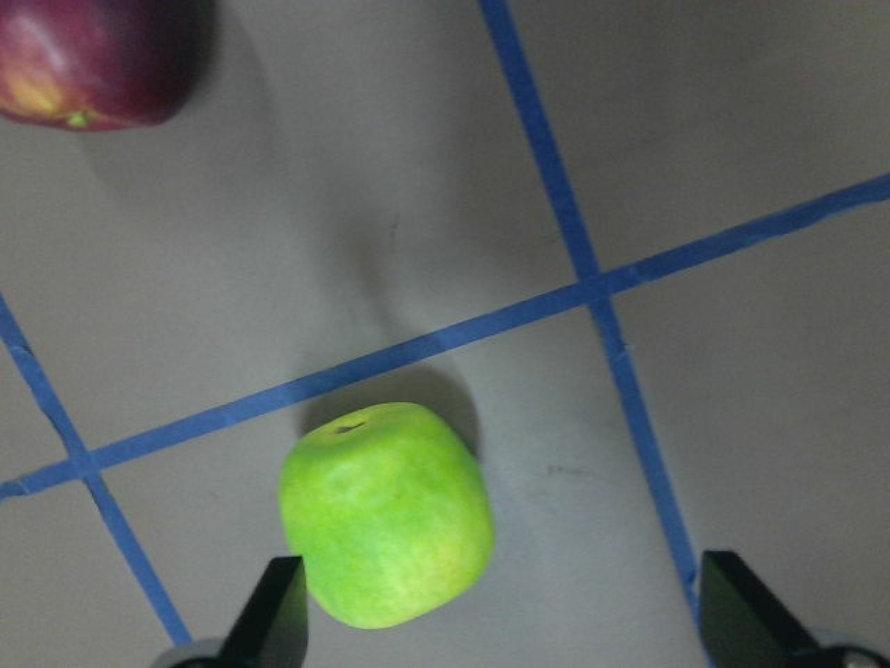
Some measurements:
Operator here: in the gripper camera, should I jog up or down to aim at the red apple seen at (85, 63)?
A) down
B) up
B) up
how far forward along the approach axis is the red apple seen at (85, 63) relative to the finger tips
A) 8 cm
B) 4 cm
B) 4 cm
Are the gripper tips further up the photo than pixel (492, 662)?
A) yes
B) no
A) yes
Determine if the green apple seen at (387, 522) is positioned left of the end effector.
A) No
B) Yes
B) Yes
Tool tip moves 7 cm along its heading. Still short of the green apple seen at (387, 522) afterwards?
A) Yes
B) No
B) No
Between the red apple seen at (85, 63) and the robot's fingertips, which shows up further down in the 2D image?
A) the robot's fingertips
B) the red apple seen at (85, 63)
A) the robot's fingertips
